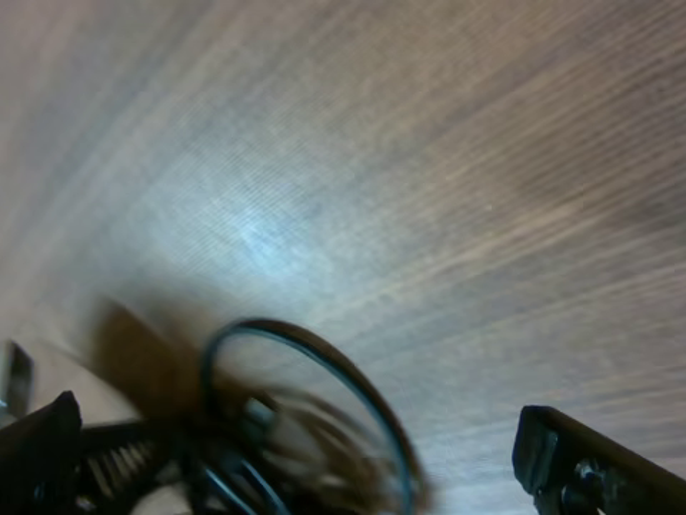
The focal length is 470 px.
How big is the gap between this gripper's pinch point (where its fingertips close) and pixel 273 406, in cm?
15.3

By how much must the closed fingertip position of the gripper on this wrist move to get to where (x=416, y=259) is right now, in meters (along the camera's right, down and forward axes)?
(0.037, -0.034, 0.091)

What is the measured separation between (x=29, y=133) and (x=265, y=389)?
0.715ft

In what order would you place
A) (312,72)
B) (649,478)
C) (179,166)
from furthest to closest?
(179,166) → (312,72) → (649,478)

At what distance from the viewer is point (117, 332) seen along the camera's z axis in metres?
0.28

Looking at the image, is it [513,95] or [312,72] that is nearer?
[513,95]

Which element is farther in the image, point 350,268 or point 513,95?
point 350,268

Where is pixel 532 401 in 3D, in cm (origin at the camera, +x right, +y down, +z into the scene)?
(7.1, 5.4, 18.0)

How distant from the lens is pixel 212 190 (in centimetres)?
22.1

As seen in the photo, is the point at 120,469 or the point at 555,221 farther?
the point at 120,469

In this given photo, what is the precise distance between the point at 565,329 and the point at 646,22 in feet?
0.32

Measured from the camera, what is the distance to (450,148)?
0.17 meters

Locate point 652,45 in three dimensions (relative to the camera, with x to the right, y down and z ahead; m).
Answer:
(0.088, -0.061, 0.140)

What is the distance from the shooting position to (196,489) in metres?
0.26

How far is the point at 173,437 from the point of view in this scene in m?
0.25

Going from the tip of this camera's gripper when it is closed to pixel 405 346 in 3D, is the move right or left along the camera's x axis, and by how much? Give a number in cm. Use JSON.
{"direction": "right", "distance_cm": 3.4}

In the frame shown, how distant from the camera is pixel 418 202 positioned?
0.18m

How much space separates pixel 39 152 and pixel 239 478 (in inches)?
9.08

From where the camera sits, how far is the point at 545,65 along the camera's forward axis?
0.497 ft

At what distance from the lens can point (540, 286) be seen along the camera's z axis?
0.554ft

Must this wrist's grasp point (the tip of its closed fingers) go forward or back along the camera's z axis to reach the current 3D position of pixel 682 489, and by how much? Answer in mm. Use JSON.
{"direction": "back", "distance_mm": 29}

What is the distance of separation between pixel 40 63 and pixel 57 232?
10.2cm

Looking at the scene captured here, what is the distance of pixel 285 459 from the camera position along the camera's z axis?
0.24 m

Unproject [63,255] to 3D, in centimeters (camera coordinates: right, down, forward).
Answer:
(-18.3, -0.1, 28.8)

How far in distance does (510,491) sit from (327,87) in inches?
7.02

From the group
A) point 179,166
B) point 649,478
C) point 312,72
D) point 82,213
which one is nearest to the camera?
point 649,478

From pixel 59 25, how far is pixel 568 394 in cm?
30.3
